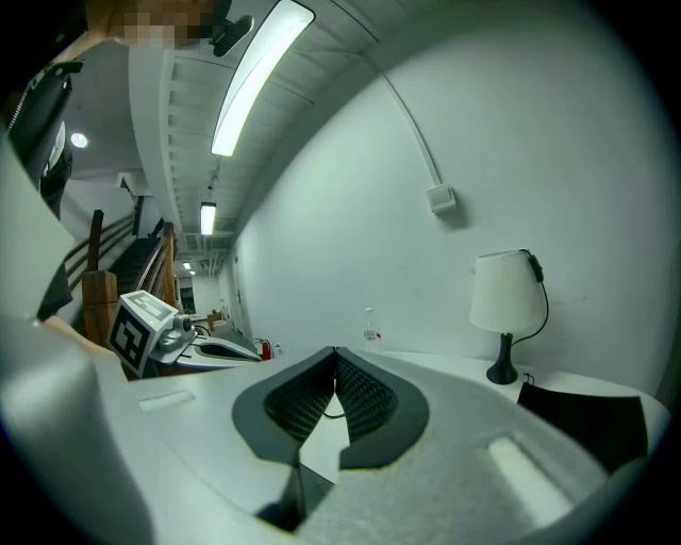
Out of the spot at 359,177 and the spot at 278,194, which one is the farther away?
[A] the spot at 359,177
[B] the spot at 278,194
[B]

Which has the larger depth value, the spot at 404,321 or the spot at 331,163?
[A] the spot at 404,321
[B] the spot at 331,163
[B]

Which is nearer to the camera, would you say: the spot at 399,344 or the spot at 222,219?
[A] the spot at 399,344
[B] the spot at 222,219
[A]

